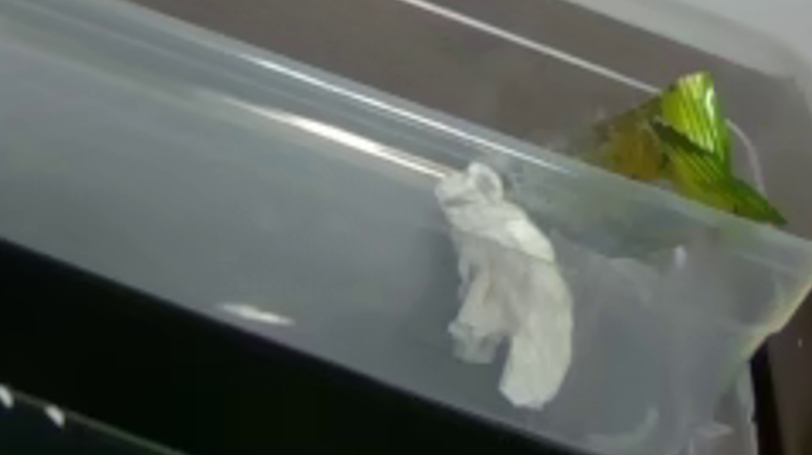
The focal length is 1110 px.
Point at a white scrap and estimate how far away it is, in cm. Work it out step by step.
Pixel: (514, 307)
Opposite edges: (463, 289), (561, 279)
Span in the image = sqrt((561 - 463)**2 + (289 - 279)**2) = 99 px
Real span ~ 2.6 cm
Depth = focal length * real span / span in the image = 1110 * 2.6 / 99 = 29.2 cm
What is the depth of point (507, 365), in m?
0.311
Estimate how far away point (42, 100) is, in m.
0.280
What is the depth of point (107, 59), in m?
0.269
